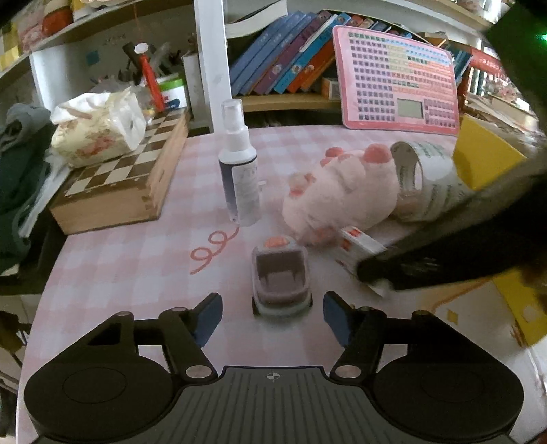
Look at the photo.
Give me the range from the camera to point (200, 415). Tell me briefly.
=> Roughly 4.4 cm.
Give me the range from the camera to point (107, 195). Tell me briefly.
=> Roughly 22.8 cm.
Give me the range from the camera to point (315, 230). Tell me briefly.
=> Roughly 20.1 cm.
Give me the range from the camera to point (136, 259). Tell me briefly.
=> Roughly 22.1 cm.
